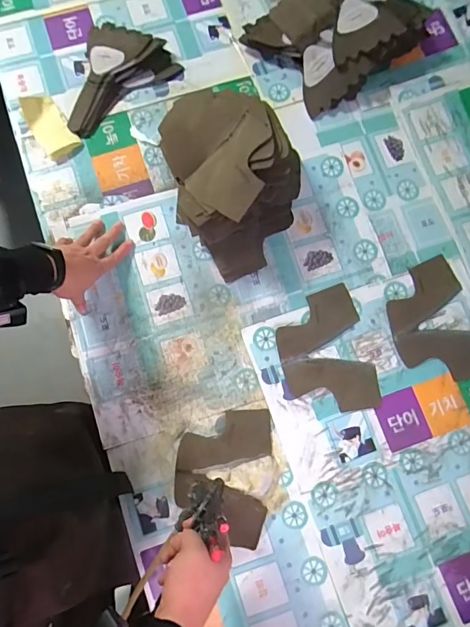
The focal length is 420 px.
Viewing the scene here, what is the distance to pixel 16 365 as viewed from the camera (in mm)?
1319

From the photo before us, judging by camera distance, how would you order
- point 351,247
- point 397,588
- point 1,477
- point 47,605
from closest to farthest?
point 47,605 → point 1,477 → point 397,588 → point 351,247

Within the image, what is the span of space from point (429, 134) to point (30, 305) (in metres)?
1.180

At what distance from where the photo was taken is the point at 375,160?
787mm

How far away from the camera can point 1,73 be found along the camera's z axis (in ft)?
2.587

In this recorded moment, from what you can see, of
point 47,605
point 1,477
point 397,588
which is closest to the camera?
point 47,605

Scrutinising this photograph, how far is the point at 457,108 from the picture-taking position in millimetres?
814

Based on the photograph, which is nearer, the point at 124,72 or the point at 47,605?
the point at 47,605

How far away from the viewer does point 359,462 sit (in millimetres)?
631

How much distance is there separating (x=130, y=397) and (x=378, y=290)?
17.18 inches

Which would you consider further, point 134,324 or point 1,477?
point 134,324

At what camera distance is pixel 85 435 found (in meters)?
0.567

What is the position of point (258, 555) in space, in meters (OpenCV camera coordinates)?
(0.034, 0.357, 0.589)

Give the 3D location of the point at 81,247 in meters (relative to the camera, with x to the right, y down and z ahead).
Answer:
(-0.231, -0.098, 0.630)

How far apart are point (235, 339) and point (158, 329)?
123 mm

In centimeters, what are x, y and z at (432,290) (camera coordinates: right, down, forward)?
(32.7, -3.5, 71.3)

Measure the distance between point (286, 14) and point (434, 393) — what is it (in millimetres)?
730

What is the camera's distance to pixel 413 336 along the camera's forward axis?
69.1 cm

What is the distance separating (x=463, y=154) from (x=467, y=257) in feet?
0.663

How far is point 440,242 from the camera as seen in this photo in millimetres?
744

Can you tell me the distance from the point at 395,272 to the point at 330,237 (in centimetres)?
12.6

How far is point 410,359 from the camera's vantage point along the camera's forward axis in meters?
0.676

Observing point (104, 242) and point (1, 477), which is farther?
point (104, 242)
